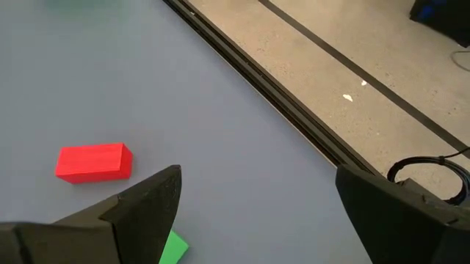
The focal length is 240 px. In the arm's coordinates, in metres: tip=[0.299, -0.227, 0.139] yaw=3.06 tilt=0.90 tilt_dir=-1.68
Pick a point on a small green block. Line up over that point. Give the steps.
Small green block: at (174, 248)
Where the gripper would land: (240, 227)
Offset right in the picture ≈ -0.059 m
Offset up in the picture ≈ -0.021 m
Picture right, in the arm's axes = (cos(yaw), sin(yaw)) = (cos(3.06), sin(3.06)) = (-0.997, 0.082)
Picture up, in the arm's axes = (-sin(yaw), cos(yaw)) = (-0.082, -0.997)
Move = offset right × picture right + offset up × picture up = -0.059 × (-0.997, 0.082) + (-0.021) × (-0.082, -0.997) = (0.061, 0.016) m
Goal = tip + move = (0.299, -0.227) + (0.061, 0.016) = (0.360, -0.211) m
Length of the move = √(0.061² + 0.016²) = 0.063 m
Already lined up (within 0.02 m)? 0.063 ≥ 0.02, so no
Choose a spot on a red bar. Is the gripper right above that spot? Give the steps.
Red bar: at (93, 161)
Where the gripper would land: (240, 227)
Offset right in the picture ≈ -0.145 m
Offset up in the picture ≈ 0.052 m
Picture right, in the arm's axes = (cos(yaw), sin(yaw)) = (cos(3.06), sin(3.06)) = (-0.997, 0.082)
Picture up, in the arm's axes = (-sin(yaw), cos(yaw)) = (-0.082, -0.997)
Move = offset right × picture right + offset up × picture up = -0.145 × (-0.997, 0.082) + 0.052 × (-0.082, -0.997) = (0.140, -0.064) m
Goal = tip + move = (0.299, -0.227) + (0.140, -0.064) = (0.439, -0.291) m
Length of the move = √(0.140² + (-0.064)²) = 0.154 m
Lined up (within 0.02 m)? 0.154 ≥ 0.02, so no
